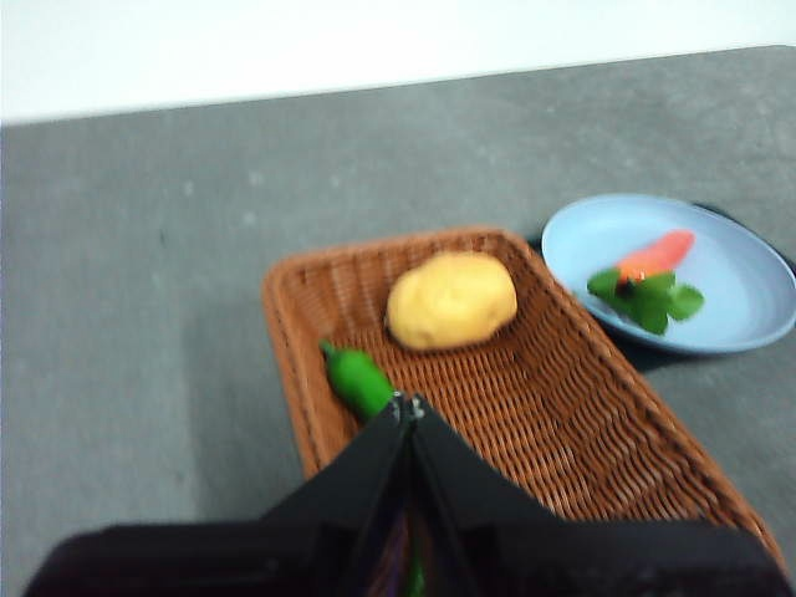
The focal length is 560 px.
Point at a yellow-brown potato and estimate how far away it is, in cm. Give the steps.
Location: (452, 301)
Endpoints: (388, 305), (515, 294)
Apparent size = √((515 - 388)² + (305 - 294)²) = 127 px
Real size ≈ 8.7 cm
Depth = focal length · real size / apparent size = 560 · 8.7 / 127 = 38.4 cm
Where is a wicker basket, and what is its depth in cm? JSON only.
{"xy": [545, 398], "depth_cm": 37.4}
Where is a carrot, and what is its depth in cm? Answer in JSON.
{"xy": [659, 258], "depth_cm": 46.5}
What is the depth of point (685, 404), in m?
0.395
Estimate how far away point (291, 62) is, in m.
0.718
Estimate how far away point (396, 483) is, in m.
0.107
